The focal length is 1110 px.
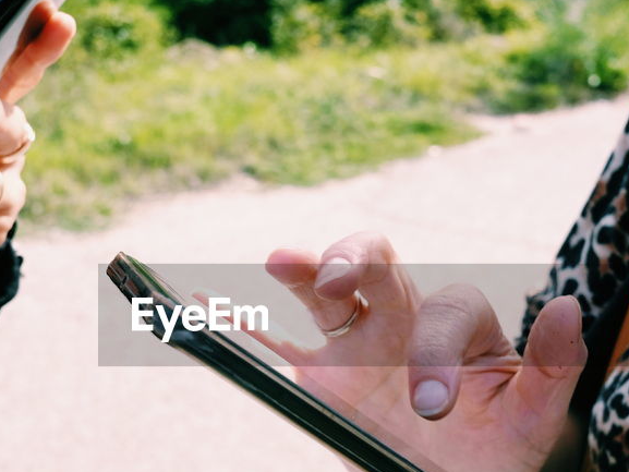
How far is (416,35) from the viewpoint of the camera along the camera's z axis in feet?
24.8

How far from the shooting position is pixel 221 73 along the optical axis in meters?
6.48

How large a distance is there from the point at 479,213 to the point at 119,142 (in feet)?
5.55

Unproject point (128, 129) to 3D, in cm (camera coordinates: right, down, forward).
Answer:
(-89, -51, 534)

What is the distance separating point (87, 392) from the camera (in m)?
3.57

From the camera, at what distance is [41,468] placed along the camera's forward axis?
321 cm

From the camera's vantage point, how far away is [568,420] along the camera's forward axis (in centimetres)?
134

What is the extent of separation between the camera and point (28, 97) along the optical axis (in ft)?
18.2

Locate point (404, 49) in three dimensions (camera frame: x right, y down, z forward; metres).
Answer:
(0.59, -1.22, 7.35)

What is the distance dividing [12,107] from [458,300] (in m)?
0.62

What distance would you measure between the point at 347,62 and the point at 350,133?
51.1 inches

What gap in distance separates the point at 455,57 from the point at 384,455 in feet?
20.7

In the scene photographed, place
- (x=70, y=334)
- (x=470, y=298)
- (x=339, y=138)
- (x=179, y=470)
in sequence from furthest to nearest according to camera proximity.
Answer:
(x=339, y=138) > (x=70, y=334) > (x=179, y=470) > (x=470, y=298)

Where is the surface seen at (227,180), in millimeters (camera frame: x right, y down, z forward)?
(-395, -250, 5032)

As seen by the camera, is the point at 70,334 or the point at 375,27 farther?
the point at 375,27

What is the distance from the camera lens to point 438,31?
7.75 m

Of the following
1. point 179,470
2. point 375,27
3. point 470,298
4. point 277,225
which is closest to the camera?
point 470,298

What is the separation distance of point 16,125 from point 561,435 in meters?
0.76

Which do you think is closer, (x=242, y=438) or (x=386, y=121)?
(x=242, y=438)

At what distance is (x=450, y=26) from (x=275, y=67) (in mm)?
1651

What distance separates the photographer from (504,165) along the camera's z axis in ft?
18.3

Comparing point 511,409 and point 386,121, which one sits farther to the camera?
point 386,121

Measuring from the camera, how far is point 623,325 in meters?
1.31
